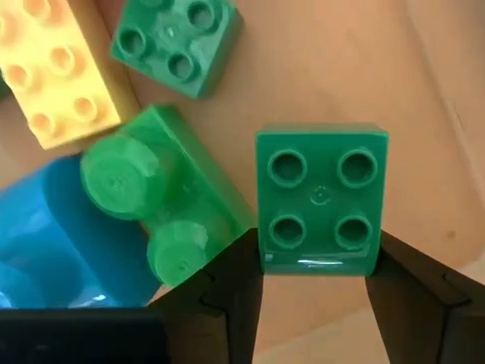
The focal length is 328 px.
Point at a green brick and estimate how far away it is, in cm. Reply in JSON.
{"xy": [322, 198], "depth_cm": 8.0}
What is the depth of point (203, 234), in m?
0.10
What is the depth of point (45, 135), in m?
0.11
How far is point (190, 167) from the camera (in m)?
0.11
